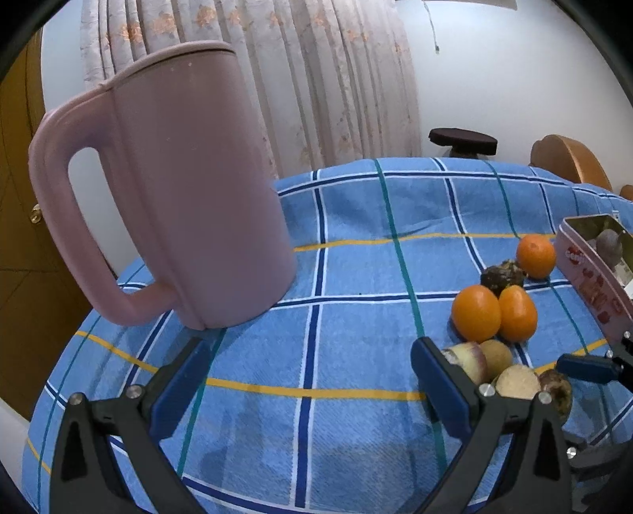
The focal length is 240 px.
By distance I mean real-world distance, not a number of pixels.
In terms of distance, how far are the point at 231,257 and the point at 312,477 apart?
15.1 cm

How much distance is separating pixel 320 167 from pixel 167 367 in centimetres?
121.0

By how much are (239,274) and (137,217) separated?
8.6 centimetres

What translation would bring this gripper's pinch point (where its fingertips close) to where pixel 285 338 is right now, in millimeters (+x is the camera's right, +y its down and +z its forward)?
(-17, 15, 41)

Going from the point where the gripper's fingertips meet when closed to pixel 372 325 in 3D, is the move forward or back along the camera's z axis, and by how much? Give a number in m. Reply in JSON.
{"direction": "forward", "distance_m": 0.034}

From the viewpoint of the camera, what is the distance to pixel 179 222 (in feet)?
0.448

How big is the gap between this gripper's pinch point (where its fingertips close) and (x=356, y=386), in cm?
4.5

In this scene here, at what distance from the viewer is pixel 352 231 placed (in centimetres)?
25.4

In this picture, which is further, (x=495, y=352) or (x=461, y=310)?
(x=461, y=310)

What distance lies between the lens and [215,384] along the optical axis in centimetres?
14.9

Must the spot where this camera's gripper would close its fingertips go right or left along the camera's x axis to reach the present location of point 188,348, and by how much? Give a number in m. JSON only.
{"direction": "left", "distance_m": 0.053}

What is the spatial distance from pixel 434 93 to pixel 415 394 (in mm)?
2573

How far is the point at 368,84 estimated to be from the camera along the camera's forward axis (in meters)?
1.190

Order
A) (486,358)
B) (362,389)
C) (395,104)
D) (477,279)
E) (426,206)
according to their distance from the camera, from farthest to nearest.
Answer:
(395,104), (426,206), (477,279), (362,389), (486,358)

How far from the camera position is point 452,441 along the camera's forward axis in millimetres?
91

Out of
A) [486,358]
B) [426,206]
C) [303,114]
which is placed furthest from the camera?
[303,114]

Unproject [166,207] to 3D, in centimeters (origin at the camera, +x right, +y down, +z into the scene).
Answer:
(-8.9, -3.9, 12.8)

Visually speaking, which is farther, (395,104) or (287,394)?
(395,104)

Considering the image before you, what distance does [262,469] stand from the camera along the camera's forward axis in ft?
0.327

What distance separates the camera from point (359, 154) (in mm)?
1279

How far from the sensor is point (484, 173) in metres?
0.222

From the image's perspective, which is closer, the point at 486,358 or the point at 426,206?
the point at 486,358

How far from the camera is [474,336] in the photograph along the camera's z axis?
0.407 feet

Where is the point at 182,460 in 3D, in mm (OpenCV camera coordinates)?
(-81, 121, 102)

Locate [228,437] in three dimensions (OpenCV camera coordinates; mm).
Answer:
(-50, 103, 116)

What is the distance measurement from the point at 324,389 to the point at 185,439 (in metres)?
0.101

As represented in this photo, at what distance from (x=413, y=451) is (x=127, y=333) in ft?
0.812
